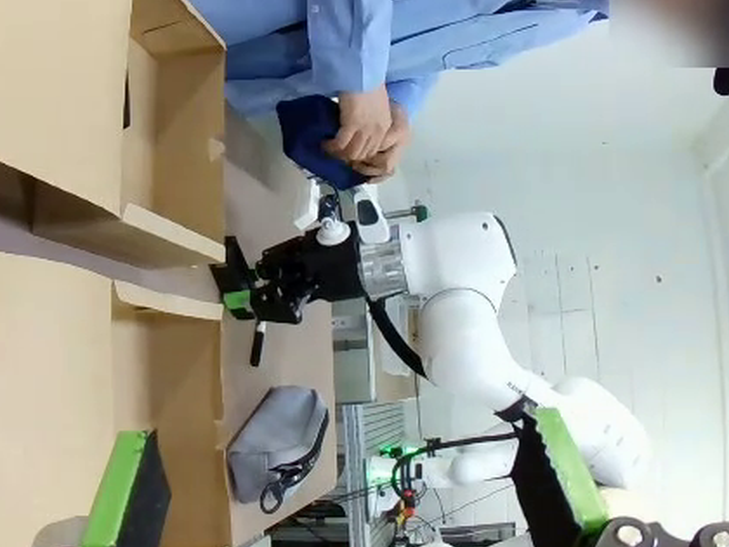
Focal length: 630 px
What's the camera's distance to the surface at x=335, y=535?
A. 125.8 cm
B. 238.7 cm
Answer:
B
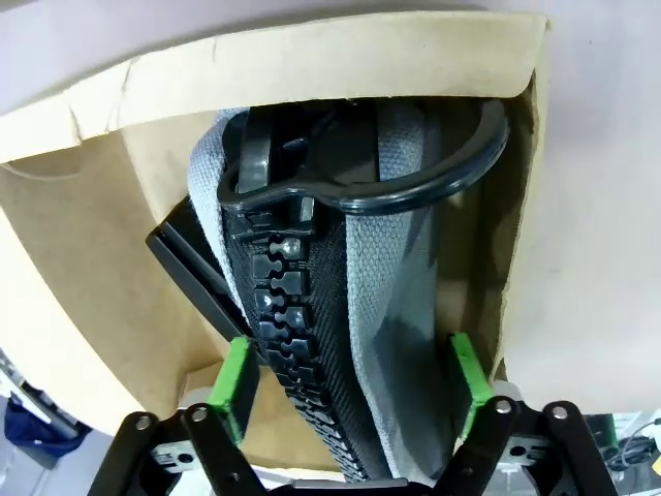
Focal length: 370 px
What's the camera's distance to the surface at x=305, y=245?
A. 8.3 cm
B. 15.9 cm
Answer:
A
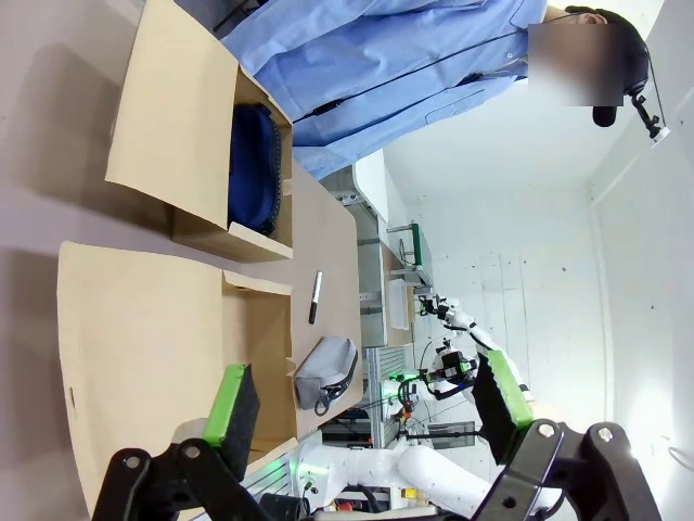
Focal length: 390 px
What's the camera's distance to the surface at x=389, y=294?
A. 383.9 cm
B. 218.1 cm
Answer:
B
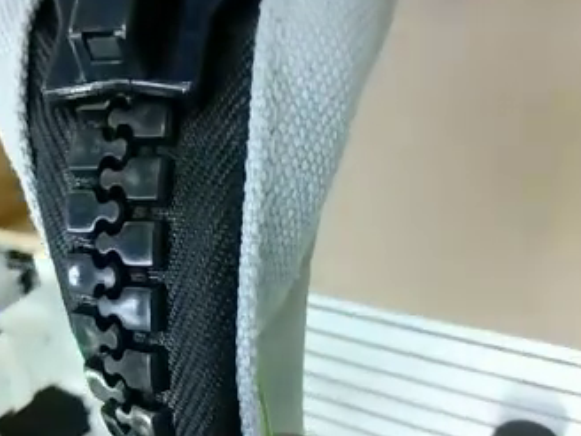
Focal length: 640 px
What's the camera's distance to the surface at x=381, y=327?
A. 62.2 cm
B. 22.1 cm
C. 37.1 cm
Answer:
A
